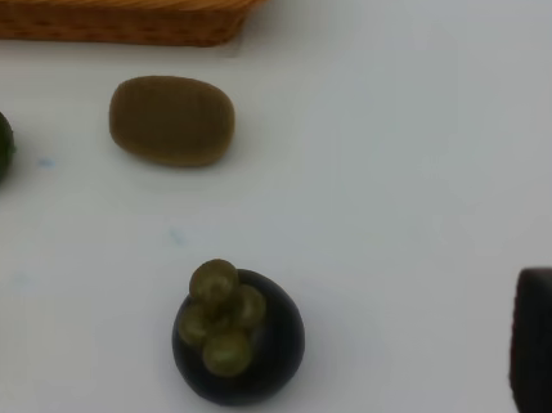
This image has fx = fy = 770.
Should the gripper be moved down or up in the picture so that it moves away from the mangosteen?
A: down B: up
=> B: up
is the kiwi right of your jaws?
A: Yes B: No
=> B: No
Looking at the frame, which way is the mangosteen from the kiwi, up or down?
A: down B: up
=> A: down
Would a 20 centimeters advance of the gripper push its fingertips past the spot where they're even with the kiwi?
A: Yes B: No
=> B: No
